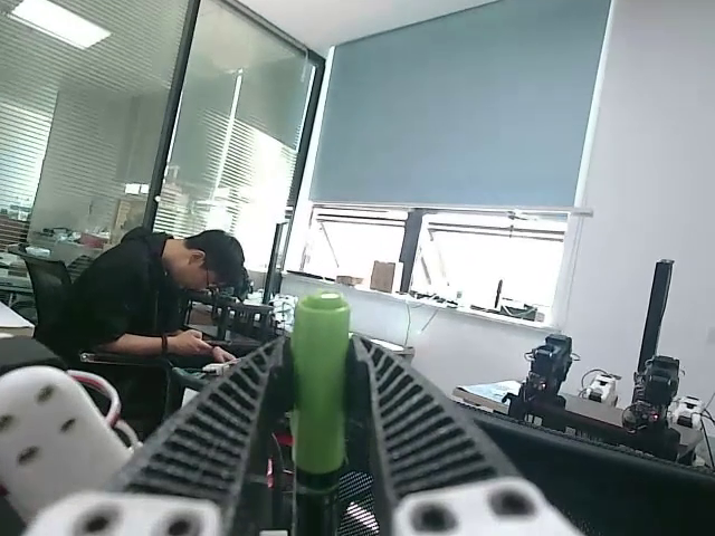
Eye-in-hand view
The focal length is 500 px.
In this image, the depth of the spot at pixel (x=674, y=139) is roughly 6.6 ft.
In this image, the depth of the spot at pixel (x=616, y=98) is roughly 7.2 ft.
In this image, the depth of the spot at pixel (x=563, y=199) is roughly 7.4 ft.
